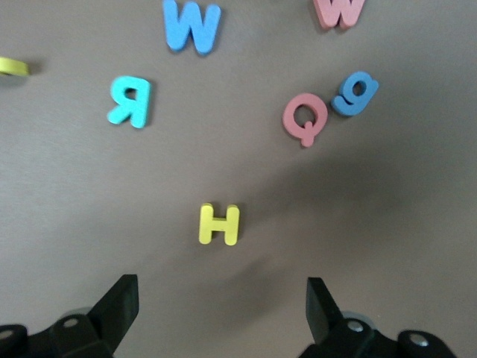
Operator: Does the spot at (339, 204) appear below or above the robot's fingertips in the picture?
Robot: Above
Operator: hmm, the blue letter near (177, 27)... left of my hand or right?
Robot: Left!
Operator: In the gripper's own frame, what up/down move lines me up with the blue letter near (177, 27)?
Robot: Up: 163 millimetres
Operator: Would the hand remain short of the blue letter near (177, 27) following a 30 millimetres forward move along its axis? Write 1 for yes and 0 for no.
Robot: 1
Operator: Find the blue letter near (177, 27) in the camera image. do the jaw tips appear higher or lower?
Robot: Lower
